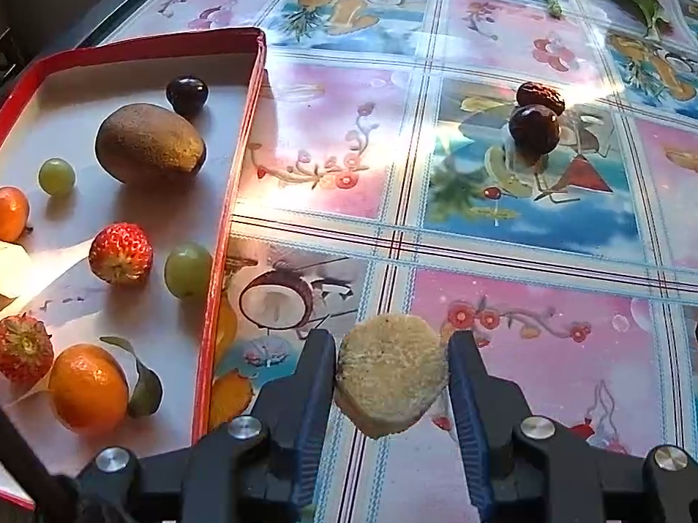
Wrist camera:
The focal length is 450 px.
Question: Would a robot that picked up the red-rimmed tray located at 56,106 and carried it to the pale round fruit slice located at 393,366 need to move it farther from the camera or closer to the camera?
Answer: Closer.

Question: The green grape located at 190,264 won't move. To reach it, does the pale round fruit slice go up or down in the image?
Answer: Up.

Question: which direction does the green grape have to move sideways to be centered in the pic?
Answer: Right.

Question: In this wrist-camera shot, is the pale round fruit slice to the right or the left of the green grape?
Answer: Right.

